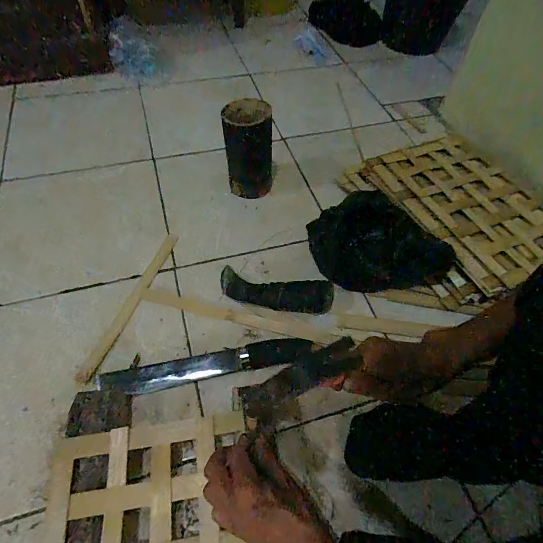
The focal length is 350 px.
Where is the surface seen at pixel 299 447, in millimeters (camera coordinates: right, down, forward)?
(37, 228, 457)

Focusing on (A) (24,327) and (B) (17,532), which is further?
(A) (24,327)

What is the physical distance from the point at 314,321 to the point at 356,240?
0.577ft

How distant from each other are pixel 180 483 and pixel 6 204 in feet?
1.886

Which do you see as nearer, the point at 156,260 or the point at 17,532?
the point at 17,532

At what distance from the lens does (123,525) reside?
36.6 cm

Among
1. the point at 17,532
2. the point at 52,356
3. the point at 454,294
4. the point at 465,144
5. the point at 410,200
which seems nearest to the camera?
the point at 17,532

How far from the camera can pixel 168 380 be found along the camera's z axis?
0.490 metres

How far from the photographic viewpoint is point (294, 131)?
902mm

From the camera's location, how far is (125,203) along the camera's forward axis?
0.666 meters

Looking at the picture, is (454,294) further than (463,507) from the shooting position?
Yes

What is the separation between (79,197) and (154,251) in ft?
0.627

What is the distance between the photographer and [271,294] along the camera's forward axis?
57.1cm

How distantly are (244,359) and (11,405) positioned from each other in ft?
1.025

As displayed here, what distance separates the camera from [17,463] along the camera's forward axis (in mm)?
425

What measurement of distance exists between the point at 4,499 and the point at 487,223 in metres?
0.815

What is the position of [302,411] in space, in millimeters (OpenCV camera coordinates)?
(42, 191, 479)

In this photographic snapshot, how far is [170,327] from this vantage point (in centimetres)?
53.9

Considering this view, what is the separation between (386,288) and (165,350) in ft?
1.237

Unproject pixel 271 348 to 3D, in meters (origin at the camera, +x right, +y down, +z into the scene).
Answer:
(0.000, 0.113, 0.517)

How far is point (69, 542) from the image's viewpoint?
1.153 ft

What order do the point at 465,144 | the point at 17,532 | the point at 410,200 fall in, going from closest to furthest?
the point at 17,532, the point at 410,200, the point at 465,144

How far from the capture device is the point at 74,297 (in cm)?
56.5
